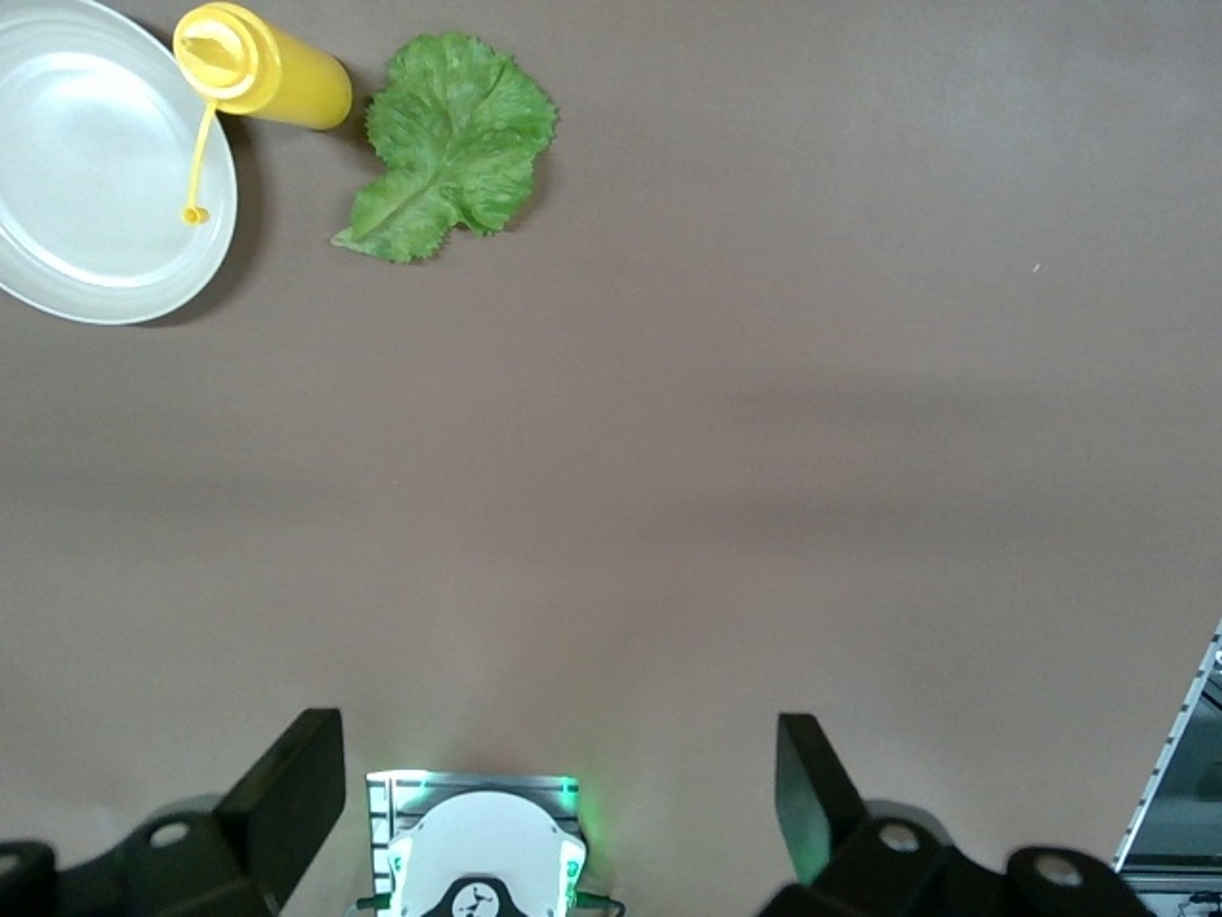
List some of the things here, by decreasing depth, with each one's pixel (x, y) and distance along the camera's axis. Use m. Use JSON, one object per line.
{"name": "green lettuce leaf", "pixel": [459, 130], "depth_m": 0.481}
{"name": "white plate", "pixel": [100, 121], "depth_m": 0.476}
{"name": "yellow squeeze bottle", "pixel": [231, 56], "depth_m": 0.338}

